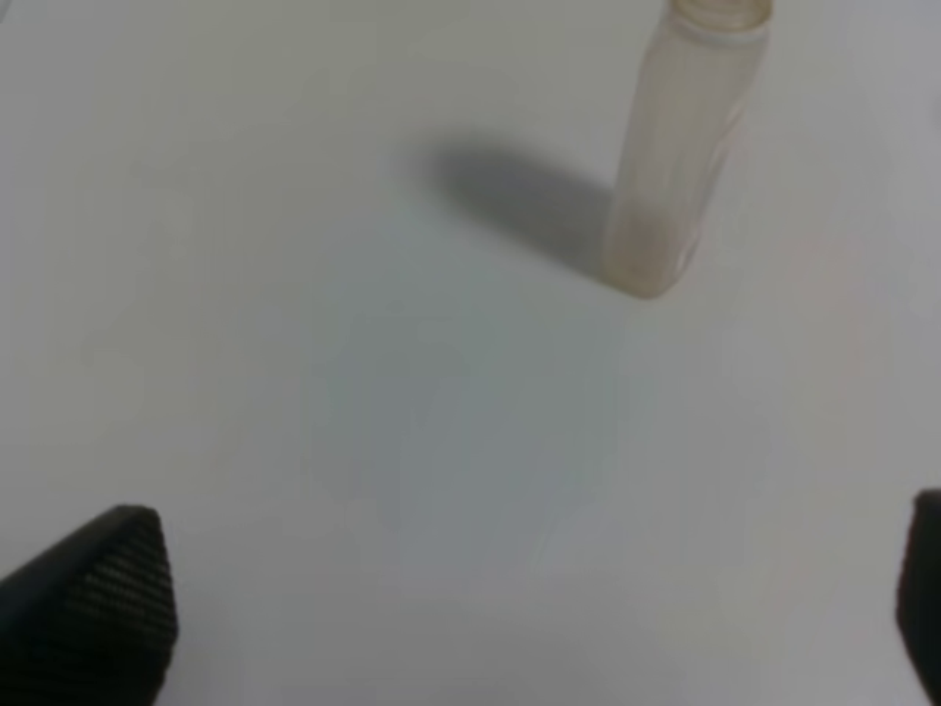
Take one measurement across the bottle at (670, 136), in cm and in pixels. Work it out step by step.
Actual size ≈ 4.6 cm
Edge pixels: (630, 122), (724, 155)
Size in the image = √((724 - 630)² + (155 - 122)²) = 100 px
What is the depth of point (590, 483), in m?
0.402
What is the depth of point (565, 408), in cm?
42.5
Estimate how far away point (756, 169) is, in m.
0.539
